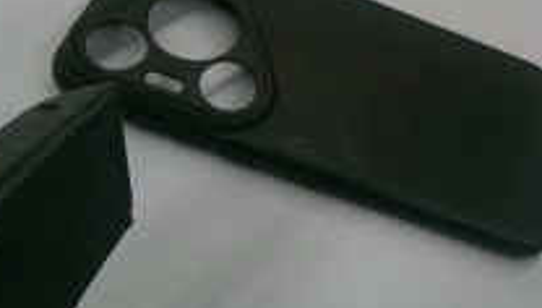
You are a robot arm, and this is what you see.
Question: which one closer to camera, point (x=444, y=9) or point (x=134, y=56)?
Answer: point (x=134, y=56)

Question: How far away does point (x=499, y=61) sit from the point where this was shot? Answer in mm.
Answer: 201 millimeters

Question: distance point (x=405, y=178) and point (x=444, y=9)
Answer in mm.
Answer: 88 millimeters

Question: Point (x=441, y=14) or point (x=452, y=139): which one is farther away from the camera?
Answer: point (x=441, y=14)

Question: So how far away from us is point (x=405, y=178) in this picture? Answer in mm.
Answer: 174 millimeters

